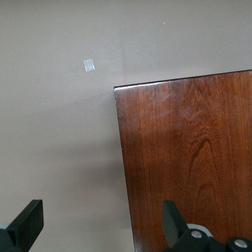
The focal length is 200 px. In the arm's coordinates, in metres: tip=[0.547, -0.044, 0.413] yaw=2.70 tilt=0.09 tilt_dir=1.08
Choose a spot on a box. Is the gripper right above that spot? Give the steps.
Box: pixel (193, 157)
Going straight down, the gripper lands at: (113, 124)
Offset right in the picture ≈ 0.152 m
Offset up in the picture ≈ -0.034 m
Picture right, in the arm's axes = (cos(yaw), sin(yaw)) = (cos(2.70), sin(2.70)) = (-0.904, 0.427)
Picture up, in the arm's axes = (-sin(yaw), cos(yaw)) = (-0.427, -0.904)
Move = offset right · picture right + offset up · picture up = 0.152 · (-0.904, 0.427) + (-0.034) · (-0.427, -0.904) = (-0.123, 0.096) m
Target = tip + move = (0.547, -0.044) + (-0.123, 0.096) = (0.424, 0.052) m
Length of the move = √((-0.123)² + 0.096²) = 0.156 m
Lined up (within 0.02 m)? 0.156 ≥ 0.02, so no
